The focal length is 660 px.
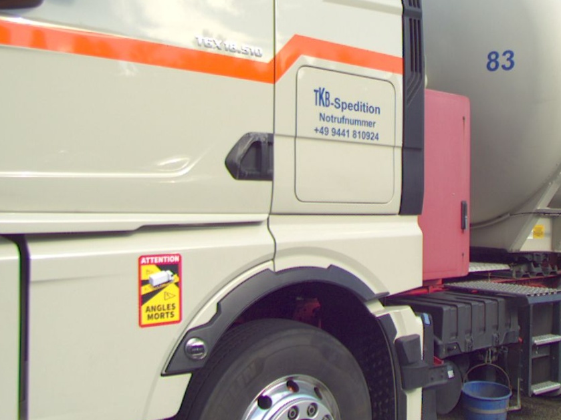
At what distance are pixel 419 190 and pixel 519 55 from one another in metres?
1.90

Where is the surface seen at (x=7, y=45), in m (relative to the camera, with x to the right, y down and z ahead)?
(-0.87, -0.50, 2.18)

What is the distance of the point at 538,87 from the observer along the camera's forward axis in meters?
4.50

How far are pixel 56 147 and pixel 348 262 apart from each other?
132cm

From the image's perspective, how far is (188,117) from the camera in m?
2.53

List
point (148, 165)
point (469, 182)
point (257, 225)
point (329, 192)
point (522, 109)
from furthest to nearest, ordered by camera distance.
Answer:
point (469, 182) > point (522, 109) > point (329, 192) > point (257, 225) > point (148, 165)

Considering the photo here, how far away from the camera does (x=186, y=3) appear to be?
2.53 meters

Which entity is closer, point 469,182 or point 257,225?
point 257,225

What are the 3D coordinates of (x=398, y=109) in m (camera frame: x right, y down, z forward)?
(0.57, -0.47, 3.19)

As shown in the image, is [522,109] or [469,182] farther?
[469,182]

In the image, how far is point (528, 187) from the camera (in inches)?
188

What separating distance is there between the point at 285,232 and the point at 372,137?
0.66 metres

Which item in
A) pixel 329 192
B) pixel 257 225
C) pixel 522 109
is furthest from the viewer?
pixel 522 109

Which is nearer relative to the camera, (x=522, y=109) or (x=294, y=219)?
(x=294, y=219)

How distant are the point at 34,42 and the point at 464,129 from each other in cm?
261

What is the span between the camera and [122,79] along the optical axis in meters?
2.37

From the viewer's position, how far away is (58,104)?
7.46 ft

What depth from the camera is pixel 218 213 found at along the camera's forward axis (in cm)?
259

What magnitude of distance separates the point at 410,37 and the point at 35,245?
197cm

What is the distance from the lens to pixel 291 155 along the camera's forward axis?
9.22 ft

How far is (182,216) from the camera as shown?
250 centimetres

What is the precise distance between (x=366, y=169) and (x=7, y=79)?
5.15 ft

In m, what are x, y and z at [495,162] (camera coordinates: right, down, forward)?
(1.57, -0.33, 4.75)
